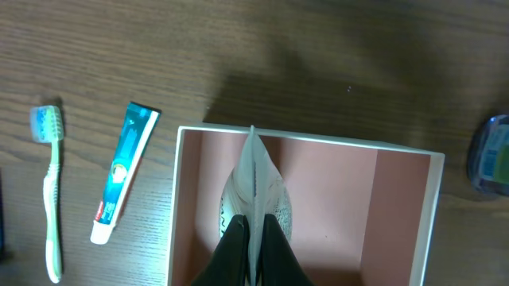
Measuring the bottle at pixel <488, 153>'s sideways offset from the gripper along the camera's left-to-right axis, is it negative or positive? Positive
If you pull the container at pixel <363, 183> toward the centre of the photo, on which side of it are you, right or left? Left
